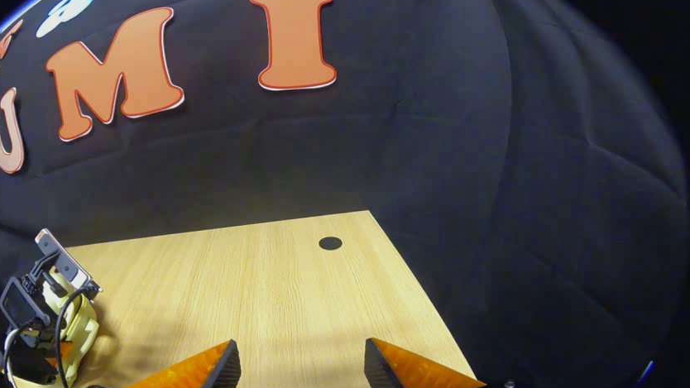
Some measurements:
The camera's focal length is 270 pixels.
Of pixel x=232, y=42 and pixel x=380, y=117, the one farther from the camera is pixel x=380, y=117.
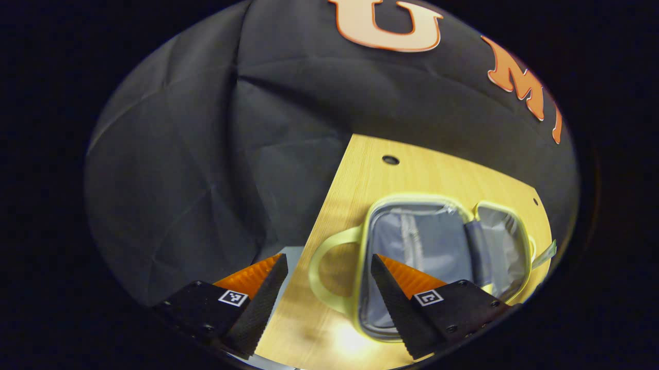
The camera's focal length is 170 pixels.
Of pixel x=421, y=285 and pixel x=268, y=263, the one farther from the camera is pixel x=268, y=263.
